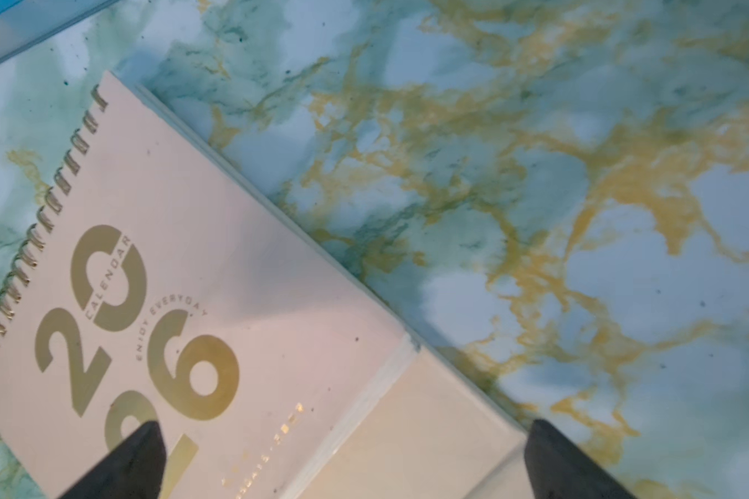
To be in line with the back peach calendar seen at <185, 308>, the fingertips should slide 5 centimetres to the left.
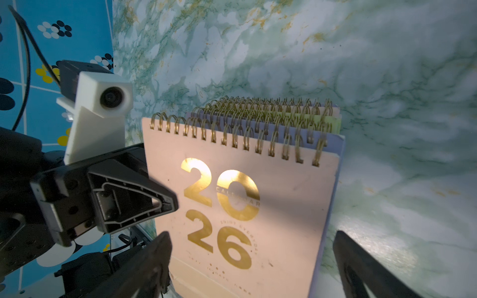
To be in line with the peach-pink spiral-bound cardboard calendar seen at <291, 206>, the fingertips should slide 3 centimetres to the right.
